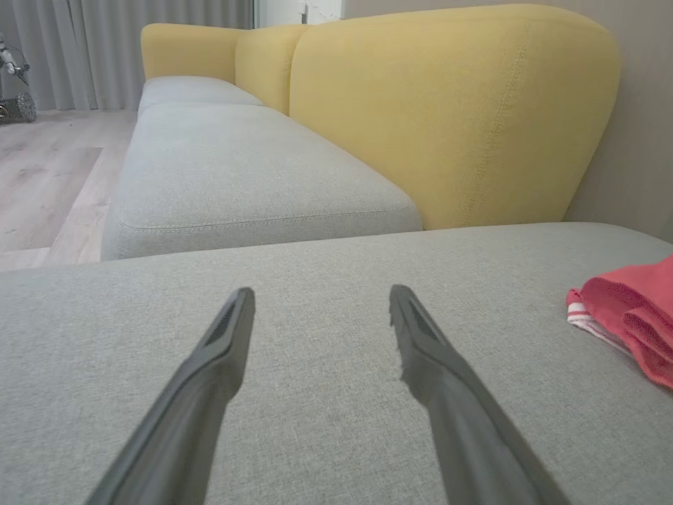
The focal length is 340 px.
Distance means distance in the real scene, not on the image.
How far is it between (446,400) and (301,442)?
138mm

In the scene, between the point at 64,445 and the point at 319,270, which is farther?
the point at 319,270

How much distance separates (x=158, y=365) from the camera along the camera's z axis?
0.215 meters

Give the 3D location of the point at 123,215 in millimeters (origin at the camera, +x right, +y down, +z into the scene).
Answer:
(-322, -56, 502)

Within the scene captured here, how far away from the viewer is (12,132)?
2.064 meters

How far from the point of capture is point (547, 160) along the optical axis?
64.4 cm

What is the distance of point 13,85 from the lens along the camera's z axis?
7.595 ft

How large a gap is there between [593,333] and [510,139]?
1.346ft

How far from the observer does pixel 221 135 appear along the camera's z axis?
0.844 metres

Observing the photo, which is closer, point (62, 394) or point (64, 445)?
point (64, 445)

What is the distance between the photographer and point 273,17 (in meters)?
2.542

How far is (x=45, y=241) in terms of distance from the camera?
1.012 metres

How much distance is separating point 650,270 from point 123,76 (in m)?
3.705

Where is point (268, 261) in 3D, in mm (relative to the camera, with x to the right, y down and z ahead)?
(-71, 9, 353)

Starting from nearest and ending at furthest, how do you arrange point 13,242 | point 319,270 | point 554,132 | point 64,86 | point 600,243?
point 319,270
point 600,243
point 554,132
point 13,242
point 64,86

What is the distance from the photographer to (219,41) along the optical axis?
233.2 centimetres

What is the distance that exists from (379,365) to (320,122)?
109.0cm

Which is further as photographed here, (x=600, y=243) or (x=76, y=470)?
(x=600, y=243)

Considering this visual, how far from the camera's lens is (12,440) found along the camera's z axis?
16.2 centimetres

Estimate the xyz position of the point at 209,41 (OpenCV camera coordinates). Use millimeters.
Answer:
(-862, -1438, 2321)

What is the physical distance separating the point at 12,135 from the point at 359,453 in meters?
2.914

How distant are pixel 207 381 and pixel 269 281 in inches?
9.69

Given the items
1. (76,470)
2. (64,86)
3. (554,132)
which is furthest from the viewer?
(64,86)
